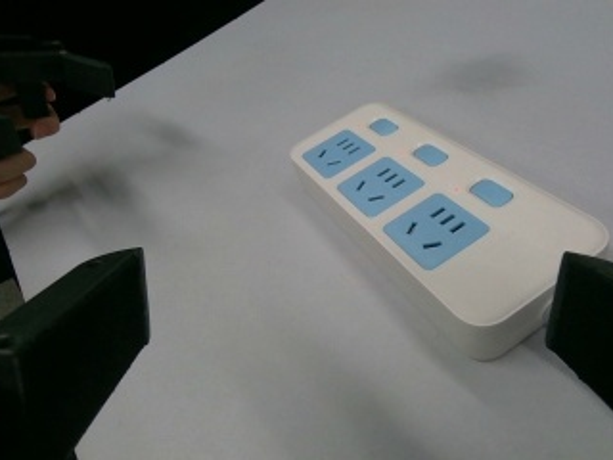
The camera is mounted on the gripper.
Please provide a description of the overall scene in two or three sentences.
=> A white power strip with three blue socket panels and three blue buttons rests on a pale surface. Dark gripper jaws are visible at the lower left and right edges of the view. At the upper left, part of a hand is visible beside a dark object.
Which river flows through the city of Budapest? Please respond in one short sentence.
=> The Danube flows through Budapest.
Please determine how far apart the power strip located at (443, 225) and the surface at (311, 342) are. Answer in centimetres. Roughly is fine.
=> Approximately 8 cm
Tell me how far into the scene the surface at (357, 253) sits, measured from the camera. Answer in centimetres. Roughly is fine.
=> Approximately 23 cm
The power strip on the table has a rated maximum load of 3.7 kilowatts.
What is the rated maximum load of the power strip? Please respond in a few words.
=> 3.7 kilowatts
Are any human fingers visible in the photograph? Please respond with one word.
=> Yes
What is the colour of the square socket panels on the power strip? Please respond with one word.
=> Blue
Find the depth of the power strip located at (443, 225). Answer in centimetres. Roughly is fine.
=> Approximately 18 cm
I want the one farther from the camera, the surface at (443, 96) or the surface at (311, 342).
=> The surface at (443, 96)
